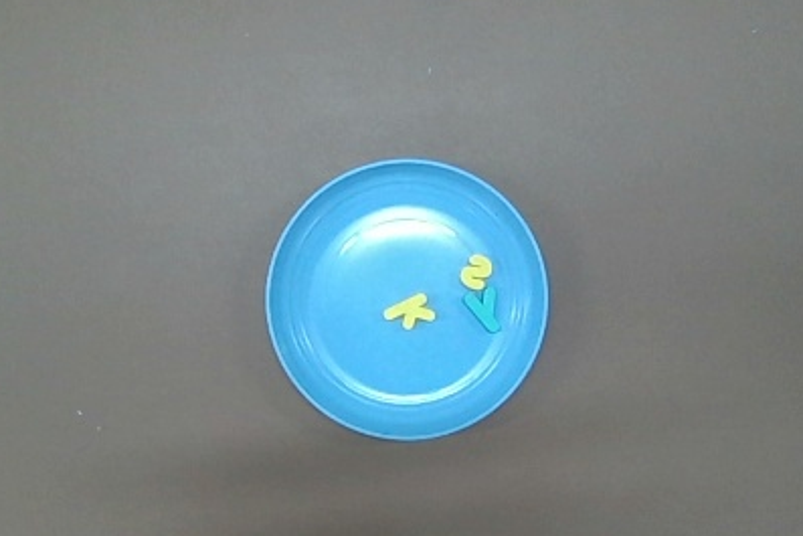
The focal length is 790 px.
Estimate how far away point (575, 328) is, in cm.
57.4
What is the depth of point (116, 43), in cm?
55.9
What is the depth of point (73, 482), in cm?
59.0
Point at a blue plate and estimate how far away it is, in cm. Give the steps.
Position in the image: (363, 381)
Opposite edges: (265, 300), (549, 300)
Span in the image = 549 - 265 = 284 px
True span ≈ 19.8 cm
Depth = focal length · true span / span in the image = 790 · 19.8 / 284 = 55.1 cm
